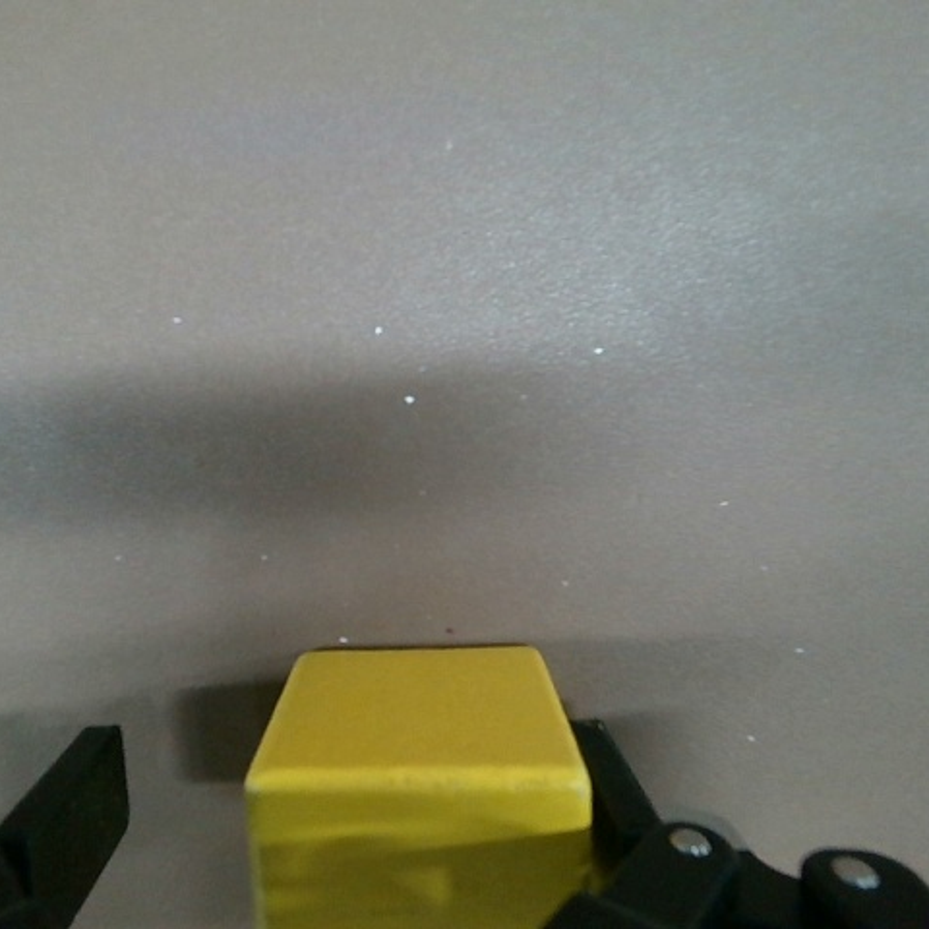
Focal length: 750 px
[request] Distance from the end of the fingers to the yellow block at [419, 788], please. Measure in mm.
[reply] Around 55 mm to the yellow block at [419, 788].
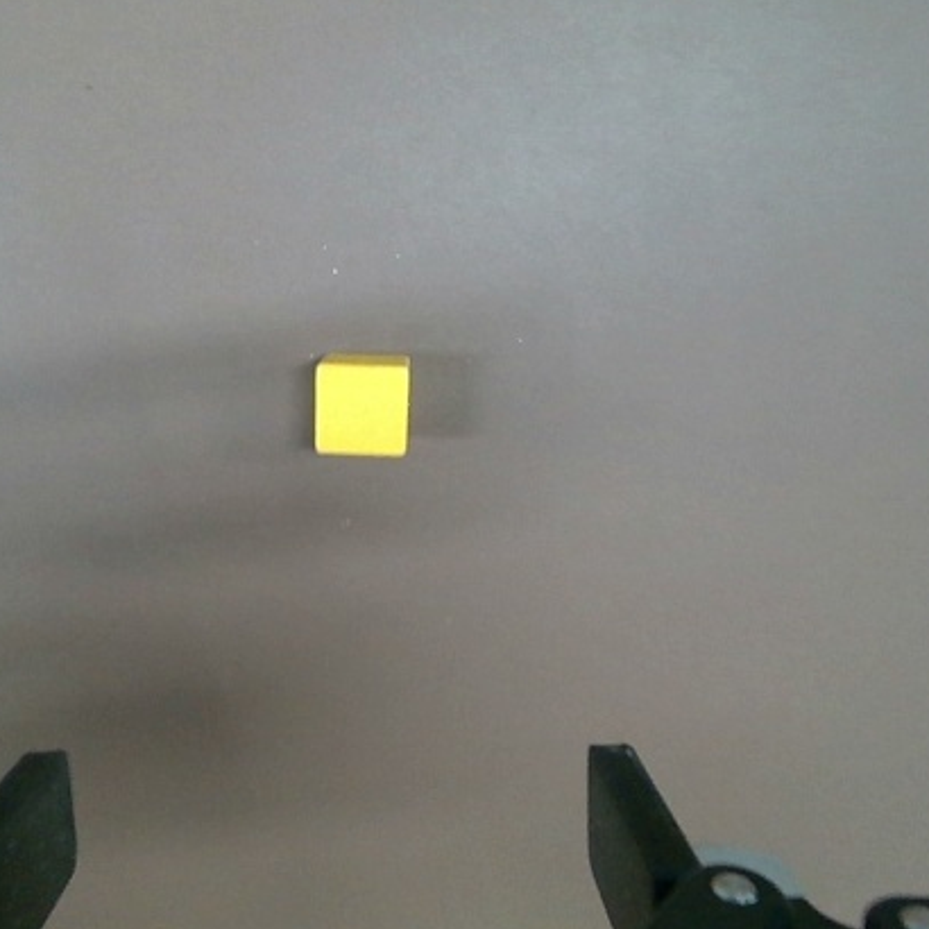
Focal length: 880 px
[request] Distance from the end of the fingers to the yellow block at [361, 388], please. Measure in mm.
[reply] Around 326 mm to the yellow block at [361, 388].
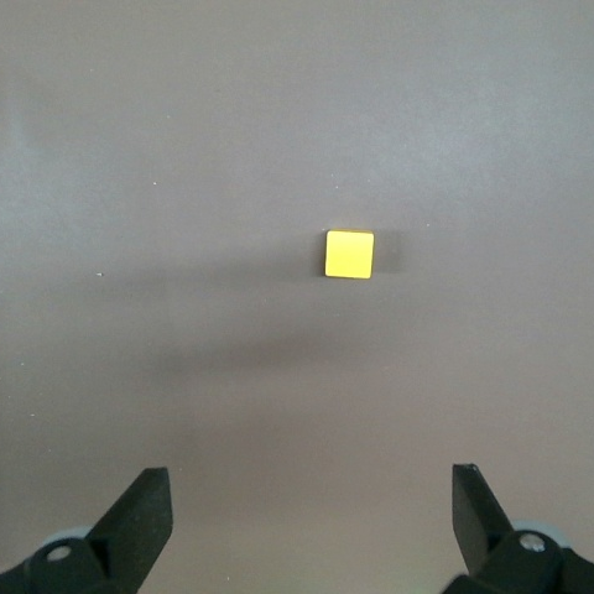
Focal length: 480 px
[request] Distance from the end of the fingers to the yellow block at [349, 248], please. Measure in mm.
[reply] Around 381 mm to the yellow block at [349, 248].
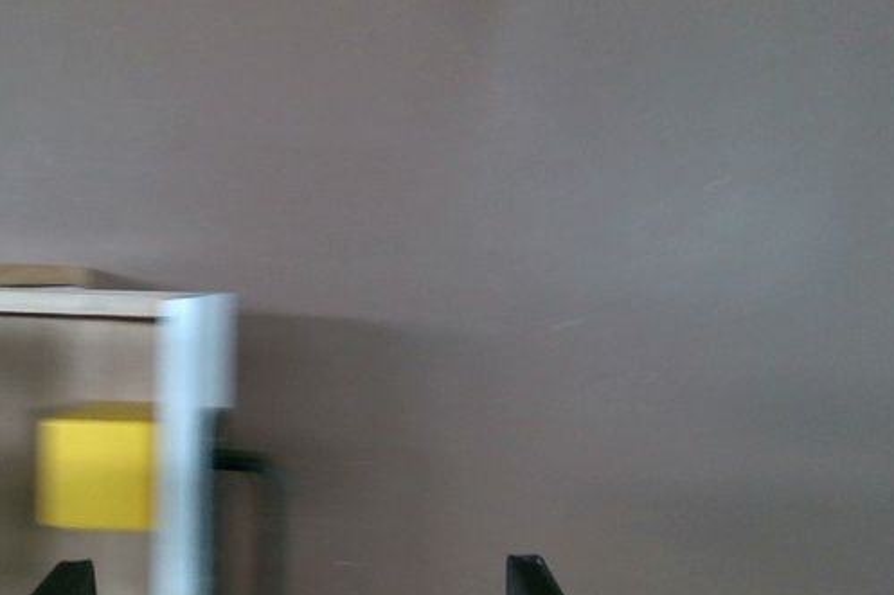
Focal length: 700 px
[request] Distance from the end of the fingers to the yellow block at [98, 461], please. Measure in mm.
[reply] Around 160 mm to the yellow block at [98, 461].
